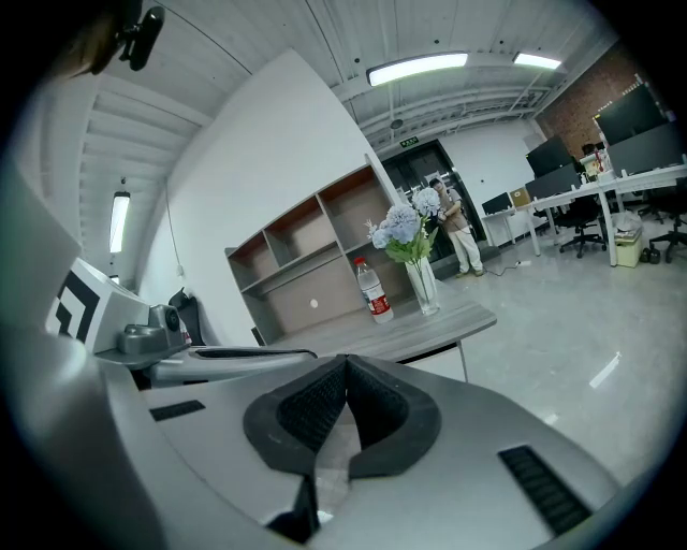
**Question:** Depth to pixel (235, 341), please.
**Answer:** Approx. 108.7cm.

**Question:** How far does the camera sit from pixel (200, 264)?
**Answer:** Approx. 106.0cm.

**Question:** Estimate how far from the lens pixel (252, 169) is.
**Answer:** Approx. 82.1cm.

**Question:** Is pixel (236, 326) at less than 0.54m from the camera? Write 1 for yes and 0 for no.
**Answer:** 0

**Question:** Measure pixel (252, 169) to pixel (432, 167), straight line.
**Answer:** Approx. 344.2cm.

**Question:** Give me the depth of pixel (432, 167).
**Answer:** Approx. 277.6cm.

